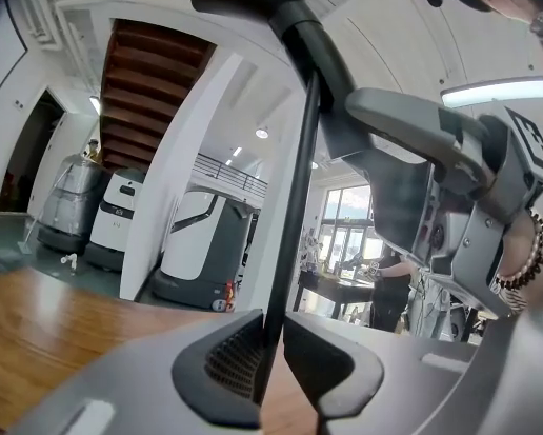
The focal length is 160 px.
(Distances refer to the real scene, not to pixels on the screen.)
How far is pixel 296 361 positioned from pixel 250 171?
7.101 meters

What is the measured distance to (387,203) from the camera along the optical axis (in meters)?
0.129

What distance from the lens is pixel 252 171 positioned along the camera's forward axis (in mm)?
6804

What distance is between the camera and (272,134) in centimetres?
627.3

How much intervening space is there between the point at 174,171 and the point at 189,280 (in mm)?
1007

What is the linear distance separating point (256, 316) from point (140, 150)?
9.955 feet

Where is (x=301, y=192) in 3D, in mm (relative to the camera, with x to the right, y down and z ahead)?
(20, -17, 106)

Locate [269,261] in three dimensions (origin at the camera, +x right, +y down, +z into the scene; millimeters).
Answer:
(-12, 305, 1065)

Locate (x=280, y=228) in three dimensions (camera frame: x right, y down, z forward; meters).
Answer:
(0.062, 0.073, 1.102)

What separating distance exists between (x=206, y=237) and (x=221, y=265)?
0.913 ft

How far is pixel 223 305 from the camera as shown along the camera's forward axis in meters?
1.274

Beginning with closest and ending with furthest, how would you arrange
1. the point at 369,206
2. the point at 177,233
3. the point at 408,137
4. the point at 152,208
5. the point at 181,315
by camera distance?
1. the point at 408,137
2. the point at 181,315
3. the point at 152,208
4. the point at 177,233
5. the point at 369,206

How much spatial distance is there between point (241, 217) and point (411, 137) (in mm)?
1395

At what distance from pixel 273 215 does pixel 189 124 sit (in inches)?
40.95

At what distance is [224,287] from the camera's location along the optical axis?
129.7 centimetres

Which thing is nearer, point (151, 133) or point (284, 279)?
point (284, 279)

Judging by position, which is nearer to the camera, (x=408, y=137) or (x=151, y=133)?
(x=408, y=137)

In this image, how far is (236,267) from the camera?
140.4cm

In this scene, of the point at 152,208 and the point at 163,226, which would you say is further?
the point at 163,226

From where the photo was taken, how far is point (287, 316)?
0.092 meters

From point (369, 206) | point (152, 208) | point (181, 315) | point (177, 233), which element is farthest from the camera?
point (369, 206)

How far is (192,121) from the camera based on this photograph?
1.196 meters

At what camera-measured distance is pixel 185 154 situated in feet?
5.662
